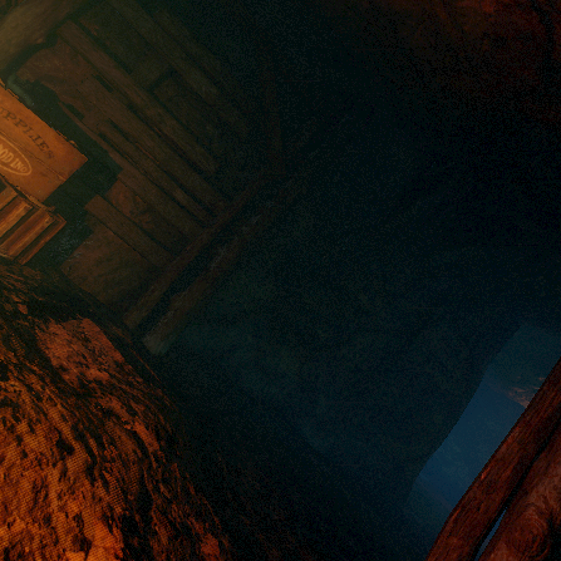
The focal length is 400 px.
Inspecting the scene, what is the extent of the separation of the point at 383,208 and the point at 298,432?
13.8 ft

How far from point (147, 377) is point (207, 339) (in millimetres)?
2551

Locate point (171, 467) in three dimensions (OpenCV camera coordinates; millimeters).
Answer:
(-751, 1300, 3124)

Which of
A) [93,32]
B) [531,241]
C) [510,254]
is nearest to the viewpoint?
[93,32]

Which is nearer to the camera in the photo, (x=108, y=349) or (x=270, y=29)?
(x=108, y=349)

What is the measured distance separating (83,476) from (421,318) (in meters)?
6.38

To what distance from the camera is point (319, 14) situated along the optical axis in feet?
15.4

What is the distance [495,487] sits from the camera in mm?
2383

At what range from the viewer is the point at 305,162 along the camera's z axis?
555 cm

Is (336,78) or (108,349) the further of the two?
(336,78)

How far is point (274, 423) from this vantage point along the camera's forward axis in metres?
6.82

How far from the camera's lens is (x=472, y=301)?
7.65 meters

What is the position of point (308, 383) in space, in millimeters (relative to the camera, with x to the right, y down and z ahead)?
(543, 1809, 7515)

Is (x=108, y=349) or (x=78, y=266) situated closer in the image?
(x=108, y=349)

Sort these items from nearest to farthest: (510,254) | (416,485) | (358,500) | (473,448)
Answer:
(510,254), (358,500), (416,485), (473,448)

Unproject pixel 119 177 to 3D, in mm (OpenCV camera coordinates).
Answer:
(-1982, -1314, 5102)

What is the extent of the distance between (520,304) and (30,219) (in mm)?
7830

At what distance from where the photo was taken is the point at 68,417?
2.60m

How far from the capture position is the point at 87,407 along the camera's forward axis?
2.93 metres

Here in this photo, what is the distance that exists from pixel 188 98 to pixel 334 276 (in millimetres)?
3446

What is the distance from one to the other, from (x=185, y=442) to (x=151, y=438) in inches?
18.8

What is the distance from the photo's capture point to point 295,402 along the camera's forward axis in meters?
7.55

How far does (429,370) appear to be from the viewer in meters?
7.77
